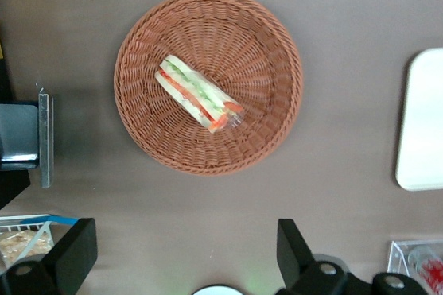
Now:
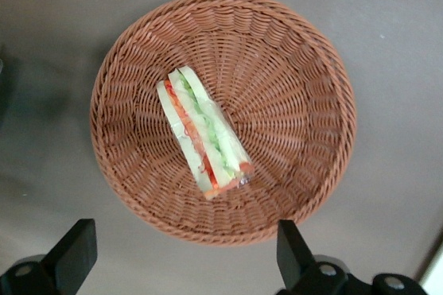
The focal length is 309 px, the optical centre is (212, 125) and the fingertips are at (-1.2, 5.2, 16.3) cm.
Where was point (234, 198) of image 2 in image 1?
[238, 135]
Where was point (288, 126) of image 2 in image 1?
[255, 70]
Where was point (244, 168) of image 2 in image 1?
[229, 106]
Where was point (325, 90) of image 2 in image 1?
[268, 35]
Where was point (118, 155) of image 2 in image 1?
[147, 133]
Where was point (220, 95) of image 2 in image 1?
[200, 65]
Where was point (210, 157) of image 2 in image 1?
[204, 105]
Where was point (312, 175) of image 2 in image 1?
[284, 97]
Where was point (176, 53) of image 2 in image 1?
[159, 49]
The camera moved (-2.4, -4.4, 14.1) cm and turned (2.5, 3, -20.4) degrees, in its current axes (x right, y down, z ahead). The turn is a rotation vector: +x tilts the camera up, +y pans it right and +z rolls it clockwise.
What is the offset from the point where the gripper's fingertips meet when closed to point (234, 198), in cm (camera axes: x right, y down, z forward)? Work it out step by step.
Same point in image 1: (238, 135)
Lens distortion: small
With the camera's turn undone = (238, 135) rotated by (-2.5, -3, 20.4) degrees = (215, 154)
Parallax in y = 154 − 198 = -44 px
Pixels from centre = 154 − 125 = 29 px
Depth = (focal length × move down − pixels from centre × move ahead) / parallax = (309 × (-4.4) − 29 × 14.1) / (-44) = (-1359.6 − 408.9) / (-44) = -1768.5 / (-44) = 40.2 cm
Right of the camera = (x − centre x) × depth / focal length = (234 − 212) × 40.2 / 309 = 2.9 cm
Down from the camera = (y − centre y) × depth / focal length = (198 − 125) × 40.2 / 309 = 9.5 cm
Offset = (right, down, depth) − fingertips = (2.9, 9.5, 40.2) − (-1.2, 5.2, 16.3) = (4.1, 4.3, 23.9) cm
Between the fingers? no
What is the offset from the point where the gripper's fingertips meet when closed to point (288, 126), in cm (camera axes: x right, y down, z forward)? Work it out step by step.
Same point in image 1: (255, 70)
Lens distortion: small
With the camera's turn undone = (255, 70) rotated by (-2.5, -3, 20.4) degrees = (253, 99)
Parallax in x = 253 − 288 = -35 px
Pixels from centre = 253 − 212 = 41 px
Depth = (focal length × move right − pixels from centre × move ahead) / parallax = (309 × (-2.4) − 41 × 14.1) / (-35) = (-741.6 − 578.1) / (-35) = -1319.7 / (-35) = 37.7 cm
Right of the camera = (x − centre x) × depth / focal length = (288 − 212) × 37.7 / 309 = 9.3 cm
Down from the camera = (y − centre y) × depth / focal length = (126 − 125) × 37.7 / 309 = 0.1 cm
Offset = (right, down, depth) − fingertips = (9.3, 0.1, 37.7) − (-1.2, 5.2, 16.3) = (10.5, -5.1, 21.4) cm
Between the fingers? no
